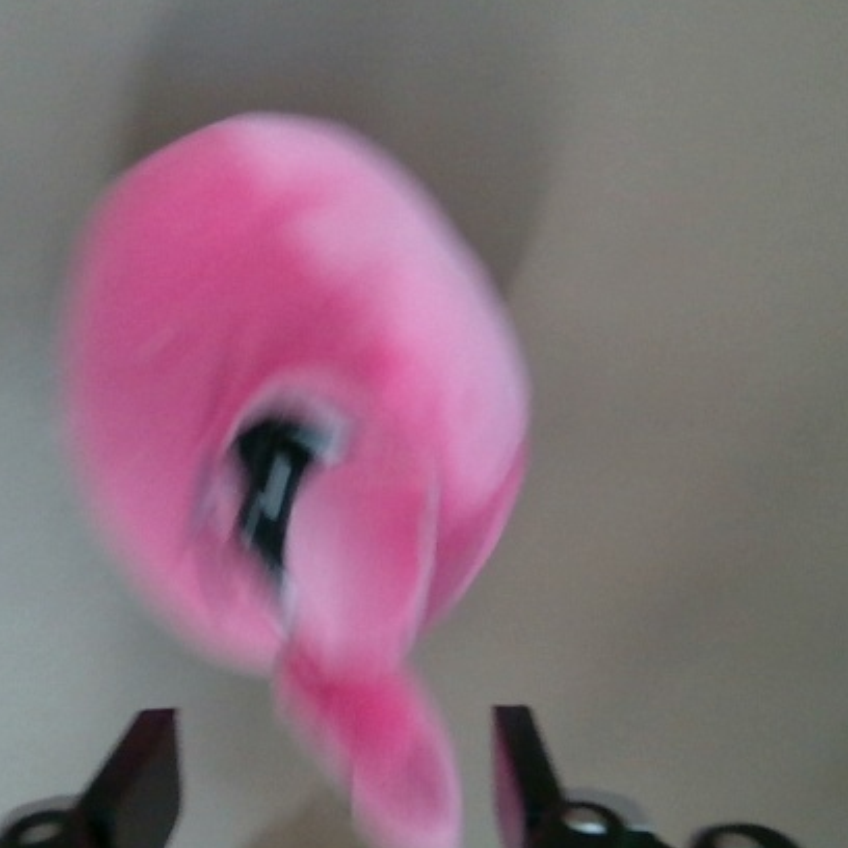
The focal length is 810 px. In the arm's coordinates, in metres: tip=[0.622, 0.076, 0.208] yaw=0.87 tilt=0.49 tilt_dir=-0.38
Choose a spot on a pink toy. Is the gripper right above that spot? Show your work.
Pink toy: at (296, 375)
Going straight down, the gripper lands at: (289, 438)
Gap right in the picture ≈ 0.004 m
Gap up in the picture ≈ 0.015 m
Picture right, in the arm's axes = (cos(yaw), sin(yaw)) = (cos(0.87), sin(0.87)) = (0.645, 0.764)
Picture up, in the arm's axes = (-sin(yaw), cos(yaw)) = (-0.764, 0.645)
Move = gap right · picture right + gap up · picture up = 0.004 · (0.645, 0.764) + 0.015 · (-0.764, 0.645) = (-0.009, 0.013) m
Target = tip + move = (0.622, 0.076) + (-0.009, 0.013) = (0.613, 0.089) m
Length of the move = √((-0.009)² + 0.013²) = 0.016 m
Lined up (within 0.02 m)? 0.016 < 0.02, so yes
